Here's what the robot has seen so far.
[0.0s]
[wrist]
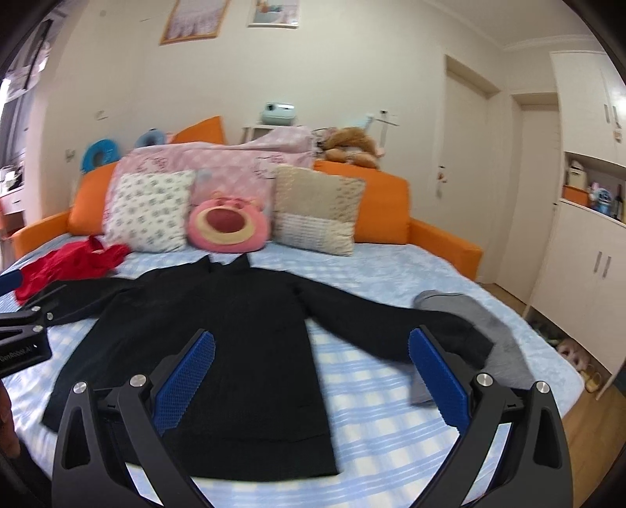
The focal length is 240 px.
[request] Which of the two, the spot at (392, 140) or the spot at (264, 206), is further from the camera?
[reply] the spot at (392, 140)
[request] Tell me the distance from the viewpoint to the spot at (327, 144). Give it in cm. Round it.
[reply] roughly 126 centimetres
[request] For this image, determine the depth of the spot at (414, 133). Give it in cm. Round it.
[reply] roughly 142 centimetres
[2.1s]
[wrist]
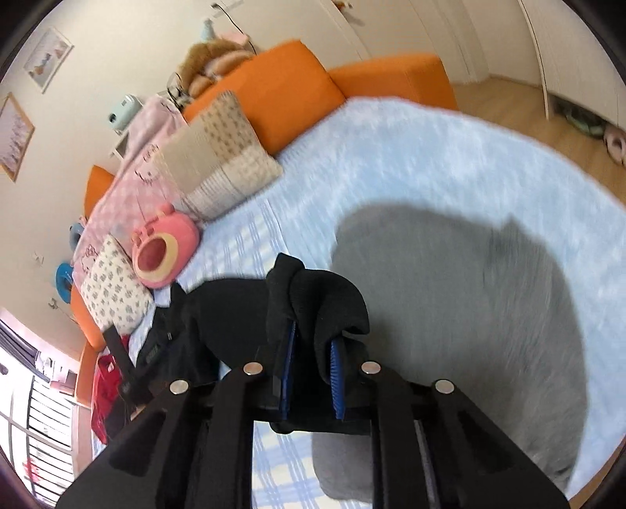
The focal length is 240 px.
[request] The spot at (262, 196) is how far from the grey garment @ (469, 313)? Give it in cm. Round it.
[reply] roughly 67 centimetres
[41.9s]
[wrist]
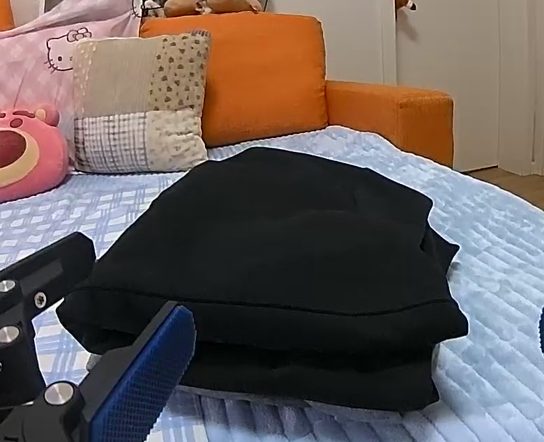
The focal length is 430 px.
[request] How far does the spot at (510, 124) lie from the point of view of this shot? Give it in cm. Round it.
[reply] roughly 199 centimetres
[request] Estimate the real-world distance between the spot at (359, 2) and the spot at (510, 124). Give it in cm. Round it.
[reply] roughly 112 centimetres
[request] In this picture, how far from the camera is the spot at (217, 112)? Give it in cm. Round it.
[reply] roughly 116 centimetres
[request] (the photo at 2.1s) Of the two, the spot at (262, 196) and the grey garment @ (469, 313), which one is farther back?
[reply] the spot at (262, 196)
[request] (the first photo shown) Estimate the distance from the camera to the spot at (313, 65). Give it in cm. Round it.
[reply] roughly 116 centimetres
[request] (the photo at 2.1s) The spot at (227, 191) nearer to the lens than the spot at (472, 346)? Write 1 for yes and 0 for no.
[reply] 0
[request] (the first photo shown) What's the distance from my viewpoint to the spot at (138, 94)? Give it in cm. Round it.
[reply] roughly 98 centimetres
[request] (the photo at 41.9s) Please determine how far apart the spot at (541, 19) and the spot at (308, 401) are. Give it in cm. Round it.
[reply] roughly 219 centimetres
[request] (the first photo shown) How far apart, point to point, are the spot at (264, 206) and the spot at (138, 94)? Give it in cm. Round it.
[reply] roughly 127 centimetres
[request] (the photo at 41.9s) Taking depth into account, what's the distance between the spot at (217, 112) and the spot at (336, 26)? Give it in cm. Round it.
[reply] roughly 70 centimetres
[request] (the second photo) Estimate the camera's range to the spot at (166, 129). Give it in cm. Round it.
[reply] roughly 75 centimetres
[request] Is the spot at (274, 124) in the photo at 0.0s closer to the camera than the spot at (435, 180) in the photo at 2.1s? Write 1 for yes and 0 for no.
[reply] 0
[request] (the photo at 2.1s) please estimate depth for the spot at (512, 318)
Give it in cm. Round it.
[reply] roughly 14 centimetres
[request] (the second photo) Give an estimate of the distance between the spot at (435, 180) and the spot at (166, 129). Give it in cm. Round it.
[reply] roughly 101 centimetres
